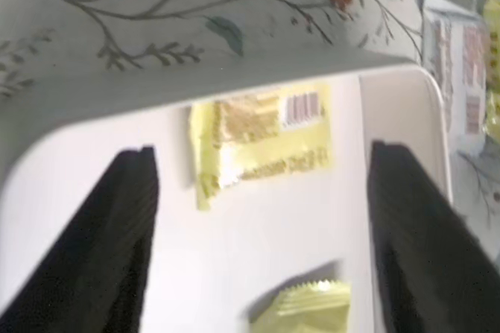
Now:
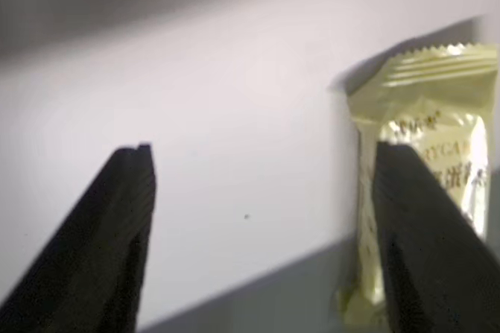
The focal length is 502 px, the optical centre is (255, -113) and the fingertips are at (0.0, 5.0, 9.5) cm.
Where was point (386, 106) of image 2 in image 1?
[277, 331]
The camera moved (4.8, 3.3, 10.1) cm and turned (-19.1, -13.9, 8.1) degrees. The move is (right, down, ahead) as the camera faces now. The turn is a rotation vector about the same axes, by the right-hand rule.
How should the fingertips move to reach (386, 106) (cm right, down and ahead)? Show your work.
Same point in image 1: (277, 331)
Lens distortion: small
Without the rotation = (277, 331) rotated by (19.1, 13.9, -8.1) degrees = (430, 93)
Shift in x = 430 - 386 = 44 px
Pixels from centre = 430 - 255 = 175 px
Depth = (focal length * move right - pixels from centre * move ahead) / shift = (502 * 4.8 - 175 * 10.1) / 44 = (2409.6 - 1767.5) / 44 = 642.1 / 44 = 14.6 cm
Right of the camera ≈ 3.8 cm
Down from the camera ≈ 5.9 cm
From the fingertips = (right, down, depth) - fingertips = (3.8, 5.9, 14.6) - (0.0, 5.0, 9.5) = (3.8, 0.9, 5.1) cm
Is that point where the fingertips would close? no
